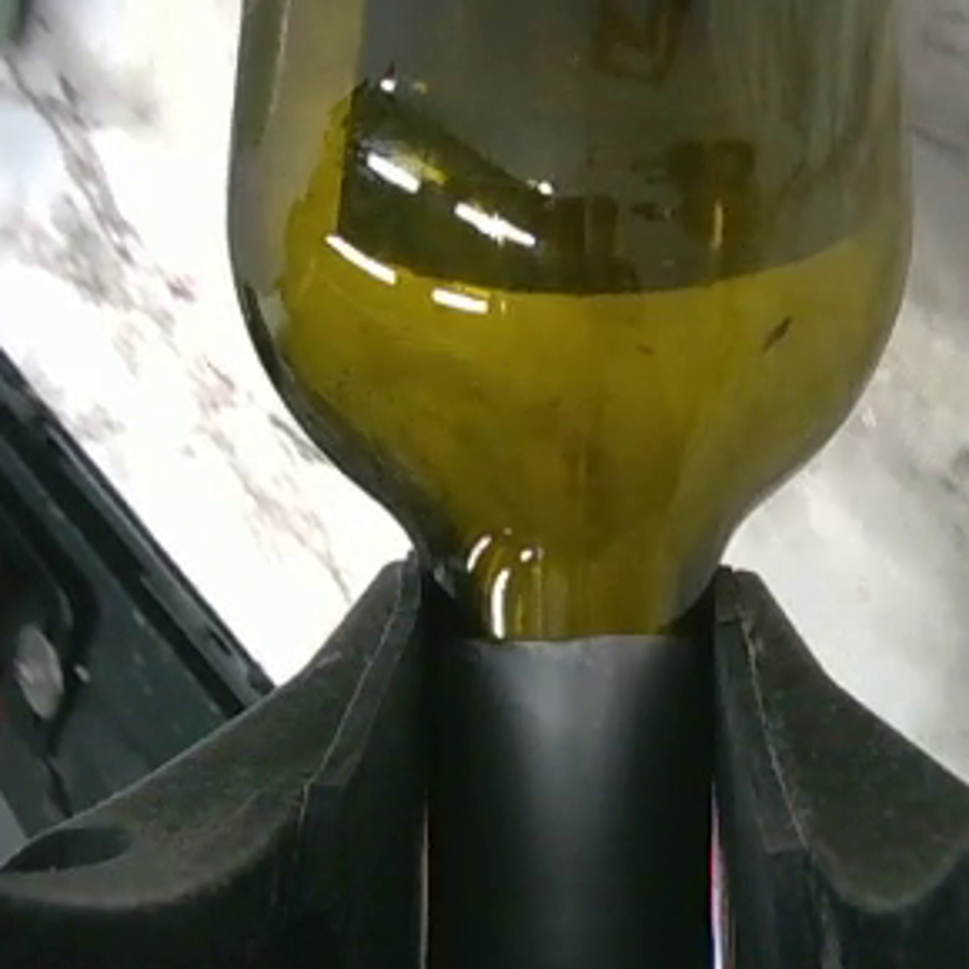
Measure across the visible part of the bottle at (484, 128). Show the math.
True span ≈ 6.8 cm
Opposite edges: (235, 128), (900, 128)
Span in the image = 900 - 235 = 665 px
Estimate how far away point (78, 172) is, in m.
0.40
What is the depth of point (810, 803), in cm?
8.2
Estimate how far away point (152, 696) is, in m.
0.39
